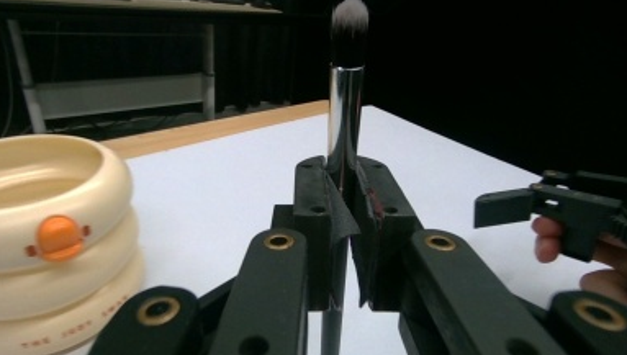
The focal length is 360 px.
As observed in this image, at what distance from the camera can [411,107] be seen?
140.5 centimetres

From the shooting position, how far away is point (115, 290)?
210 mm

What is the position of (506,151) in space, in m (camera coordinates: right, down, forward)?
(0.629, -0.086, 1.170)

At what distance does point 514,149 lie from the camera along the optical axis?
1.151 metres

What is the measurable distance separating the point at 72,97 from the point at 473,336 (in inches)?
68.21

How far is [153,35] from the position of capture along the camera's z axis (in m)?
1.519

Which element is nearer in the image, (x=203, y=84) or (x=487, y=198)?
(x=487, y=198)

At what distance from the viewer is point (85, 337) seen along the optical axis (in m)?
0.201

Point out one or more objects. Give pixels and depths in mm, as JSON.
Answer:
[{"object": "brush", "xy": [346, 97], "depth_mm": 89}]

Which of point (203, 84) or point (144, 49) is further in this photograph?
point (203, 84)

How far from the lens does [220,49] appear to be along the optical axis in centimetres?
199.6

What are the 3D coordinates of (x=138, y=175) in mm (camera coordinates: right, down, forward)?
(-183, -2, 366)

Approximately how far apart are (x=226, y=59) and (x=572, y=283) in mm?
2045

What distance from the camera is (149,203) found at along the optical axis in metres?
0.330

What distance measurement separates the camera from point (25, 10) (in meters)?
0.791

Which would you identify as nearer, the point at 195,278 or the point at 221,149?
the point at 195,278

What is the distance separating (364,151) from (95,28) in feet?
4.546

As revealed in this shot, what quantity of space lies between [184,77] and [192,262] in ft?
5.271
